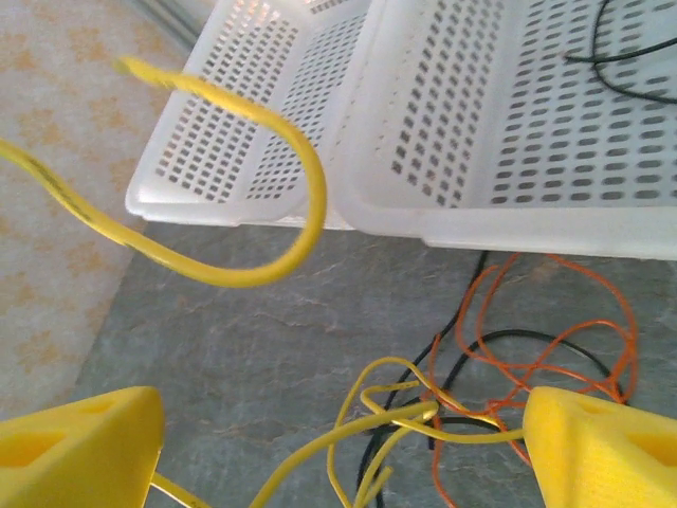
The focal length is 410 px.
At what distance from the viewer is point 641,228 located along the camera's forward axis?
0.127 meters

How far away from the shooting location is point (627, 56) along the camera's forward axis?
0.249 metres

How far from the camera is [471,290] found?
10.45 inches

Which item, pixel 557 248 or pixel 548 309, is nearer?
pixel 557 248

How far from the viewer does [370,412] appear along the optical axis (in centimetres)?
27.6

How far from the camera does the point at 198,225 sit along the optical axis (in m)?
0.508

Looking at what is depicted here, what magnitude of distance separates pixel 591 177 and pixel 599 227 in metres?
0.128

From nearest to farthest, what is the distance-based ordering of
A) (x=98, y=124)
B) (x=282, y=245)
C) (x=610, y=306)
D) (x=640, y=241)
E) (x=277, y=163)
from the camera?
(x=640, y=241)
(x=610, y=306)
(x=282, y=245)
(x=277, y=163)
(x=98, y=124)

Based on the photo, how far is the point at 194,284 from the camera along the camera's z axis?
46.3 cm

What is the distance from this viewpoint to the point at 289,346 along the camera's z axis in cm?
34.3

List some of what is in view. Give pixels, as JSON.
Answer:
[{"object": "orange-red cable", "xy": [633, 339]}]

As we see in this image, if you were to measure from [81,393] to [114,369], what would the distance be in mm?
74

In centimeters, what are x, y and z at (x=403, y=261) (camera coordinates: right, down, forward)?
(4.5, 0.8, 30.7)

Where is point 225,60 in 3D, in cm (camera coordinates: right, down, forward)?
(-12.9, -21.0, 45.4)

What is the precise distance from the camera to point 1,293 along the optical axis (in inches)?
21.19

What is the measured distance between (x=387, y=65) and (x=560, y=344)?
184 millimetres

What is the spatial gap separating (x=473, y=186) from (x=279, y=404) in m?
0.219

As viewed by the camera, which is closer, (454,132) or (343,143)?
(343,143)
